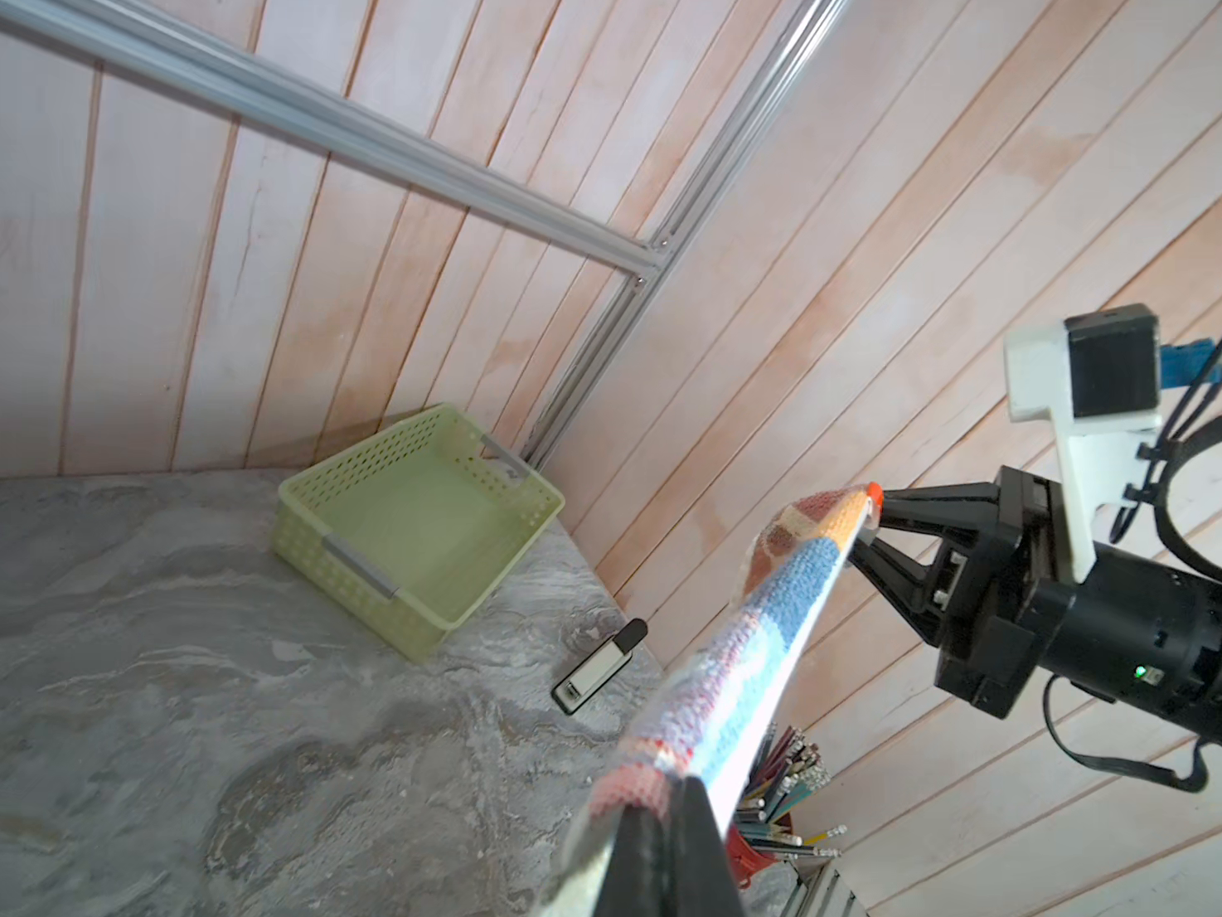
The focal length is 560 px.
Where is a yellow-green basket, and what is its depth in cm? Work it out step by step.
Location: (405, 524)
Edge pixels: (336, 455), (496, 585)
Size in pixels = √((496 - 336)² + (585 - 455)²) = 206 px
True size ≈ 23.0 cm
Distance = focal length × true size / size in pixels = 560 × 23.0 / 206 = 62.5 cm
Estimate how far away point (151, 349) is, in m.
0.49
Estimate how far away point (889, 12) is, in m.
0.64
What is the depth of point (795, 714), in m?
0.78
